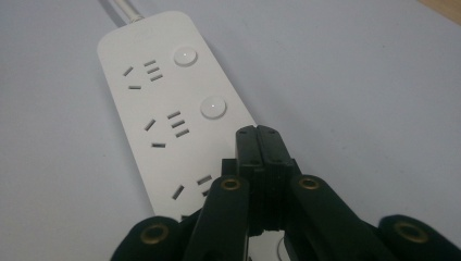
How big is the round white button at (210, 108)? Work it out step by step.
True size: about 1.4 cm
Edges: (200, 108), (225, 108)
Size in the image = 225 - 200 = 25 px
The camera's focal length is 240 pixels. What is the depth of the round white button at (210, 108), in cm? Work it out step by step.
Depth = focal length * true size / size in the image = 240 * 1.4 / 25 = 13.4 cm
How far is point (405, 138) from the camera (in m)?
0.16
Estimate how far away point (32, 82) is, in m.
0.18
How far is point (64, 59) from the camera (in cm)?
19.2
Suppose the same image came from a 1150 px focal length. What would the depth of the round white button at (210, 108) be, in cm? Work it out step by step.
Depth = focal length * true size / size in the image = 1150 * 1.4 / 25 = 64.4 cm
